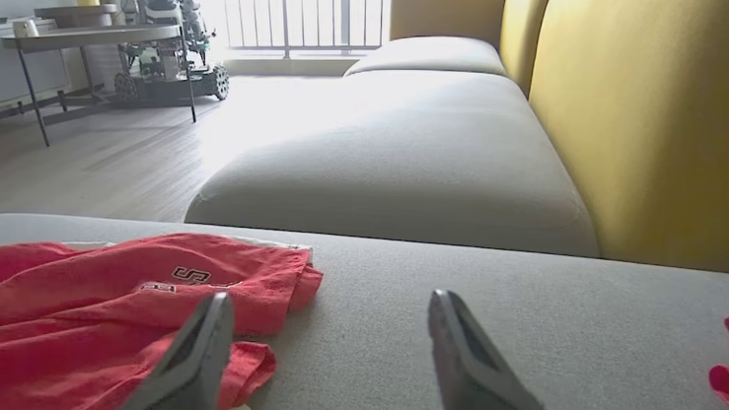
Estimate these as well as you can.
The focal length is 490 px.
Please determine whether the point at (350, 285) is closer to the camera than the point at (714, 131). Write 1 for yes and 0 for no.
1
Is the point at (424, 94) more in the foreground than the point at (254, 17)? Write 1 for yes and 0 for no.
1
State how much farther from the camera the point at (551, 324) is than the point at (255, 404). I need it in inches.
3.0 inches.
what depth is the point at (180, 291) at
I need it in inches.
12.2 inches.
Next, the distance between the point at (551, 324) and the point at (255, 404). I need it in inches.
7.9 inches.
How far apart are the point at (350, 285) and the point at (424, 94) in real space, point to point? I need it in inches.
32.8 inches.
